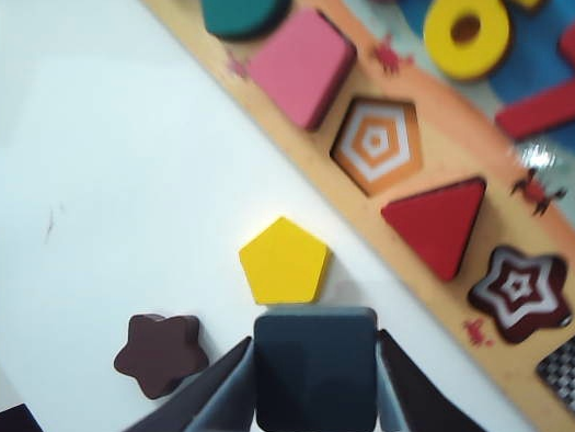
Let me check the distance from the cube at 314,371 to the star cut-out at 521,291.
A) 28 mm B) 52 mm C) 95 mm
C
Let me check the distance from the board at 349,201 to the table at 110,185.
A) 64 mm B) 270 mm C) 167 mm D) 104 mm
D
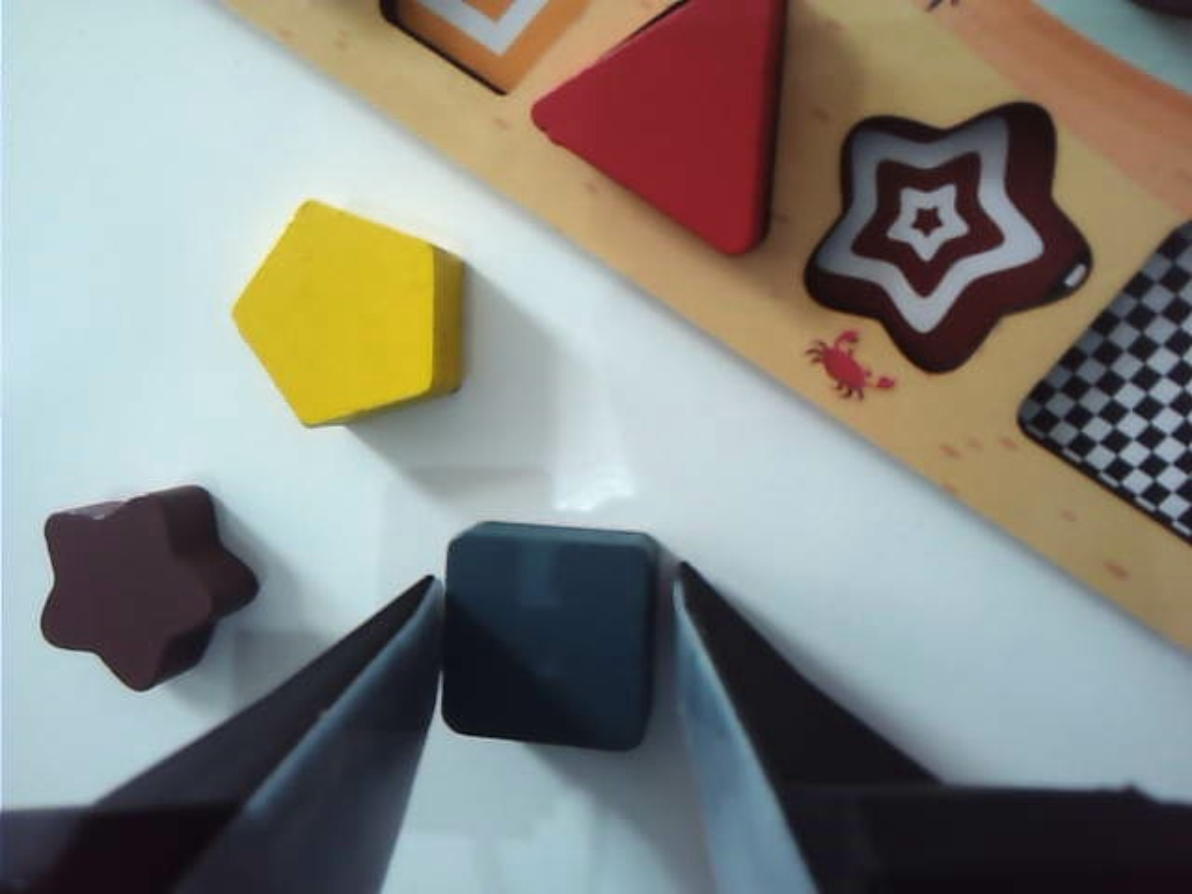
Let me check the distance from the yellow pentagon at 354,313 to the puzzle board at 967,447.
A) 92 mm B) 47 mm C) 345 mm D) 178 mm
A
